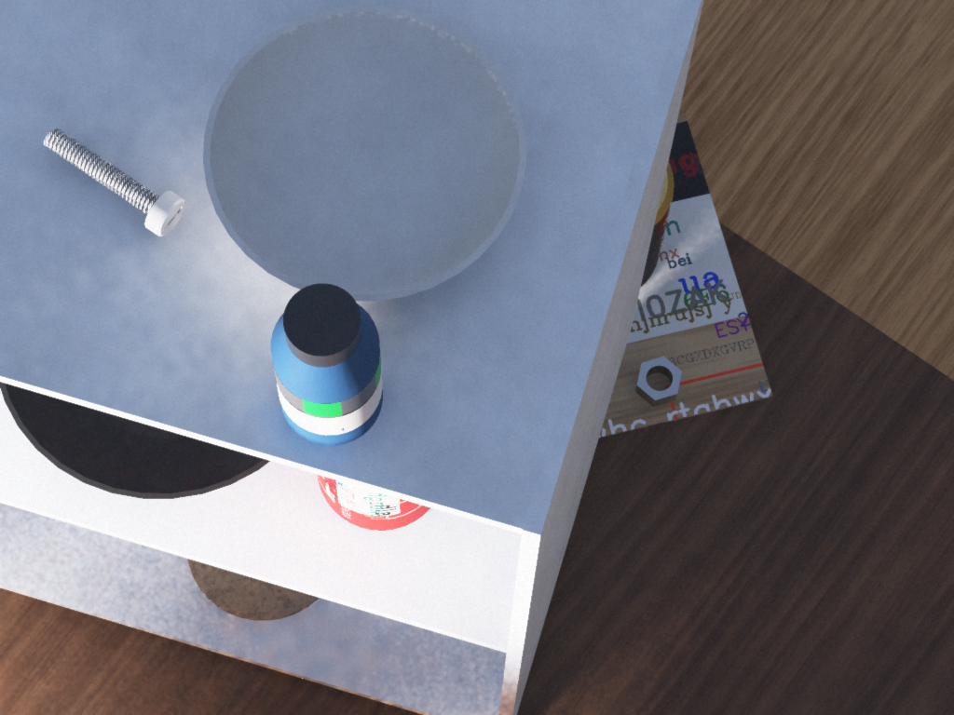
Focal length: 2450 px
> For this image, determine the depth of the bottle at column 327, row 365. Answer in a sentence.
The bottle at column 327, row 365 is at a depth of 0.95 meters.
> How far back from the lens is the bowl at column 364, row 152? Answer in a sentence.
The photo places the bowl at column 364, row 152 at a depth of 1.06 meters.
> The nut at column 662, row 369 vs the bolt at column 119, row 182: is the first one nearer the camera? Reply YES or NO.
NO
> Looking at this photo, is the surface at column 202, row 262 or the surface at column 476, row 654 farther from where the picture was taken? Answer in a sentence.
Of the pair the surface at column 202, row 262 and the surface at column 476, row 654, the one farther out is the surface at column 476, row 654.
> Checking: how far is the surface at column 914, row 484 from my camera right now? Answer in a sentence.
In this image, the depth of the surface at column 914, row 484 is roughly 1.51 meters.
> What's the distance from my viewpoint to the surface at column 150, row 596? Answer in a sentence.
In this image, the depth of the surface at column 150, row 596 is roughly 1.47 meters.
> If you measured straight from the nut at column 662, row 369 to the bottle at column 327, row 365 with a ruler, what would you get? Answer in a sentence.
A straight line from the nut at column 662, row 369 to the bottle at column 327, row 365 would be 0.60 meters long.
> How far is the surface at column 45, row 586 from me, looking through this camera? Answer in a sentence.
The distance between the lens and the surface at column 45, row 586 is 1.47 meters.
